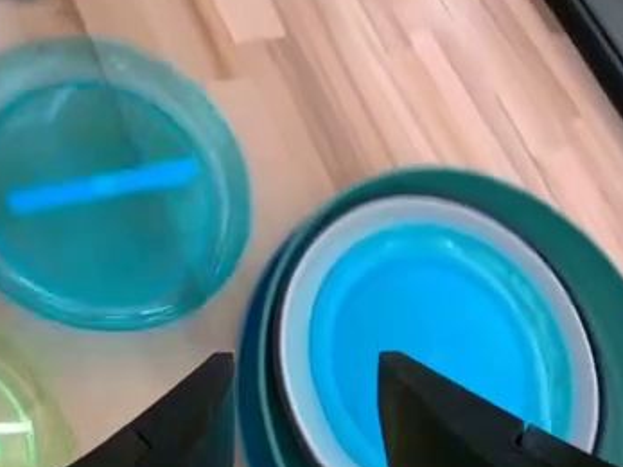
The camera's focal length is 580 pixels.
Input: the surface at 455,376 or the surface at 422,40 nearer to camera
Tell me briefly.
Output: The surface at 455,376, I think.
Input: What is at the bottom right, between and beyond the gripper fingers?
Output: a stack of plates
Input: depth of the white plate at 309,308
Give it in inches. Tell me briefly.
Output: It's roughly 12 inches from the lens.
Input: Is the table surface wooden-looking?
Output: Yes, it has a wood-grain look.
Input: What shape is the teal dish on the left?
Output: round
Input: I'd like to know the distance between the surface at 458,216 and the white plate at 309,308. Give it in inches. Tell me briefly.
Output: I get 5 inches.
